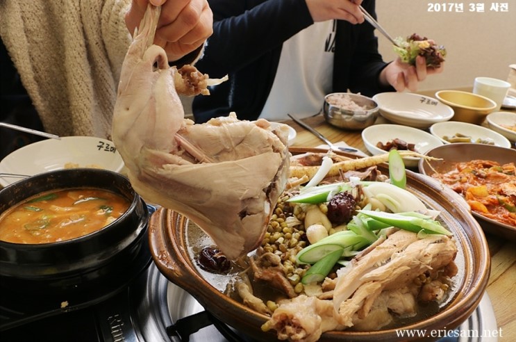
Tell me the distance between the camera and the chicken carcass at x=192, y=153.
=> 45.0cm
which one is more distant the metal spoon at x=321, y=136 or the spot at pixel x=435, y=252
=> the metal spoon at x=321, y=136
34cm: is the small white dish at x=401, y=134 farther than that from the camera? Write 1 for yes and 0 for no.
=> 1
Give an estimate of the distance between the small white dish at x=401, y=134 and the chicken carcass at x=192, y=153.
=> 48.8cm
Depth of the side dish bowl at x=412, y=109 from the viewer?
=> 95.1cm
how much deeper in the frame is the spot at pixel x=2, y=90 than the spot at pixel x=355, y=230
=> 26.0cm
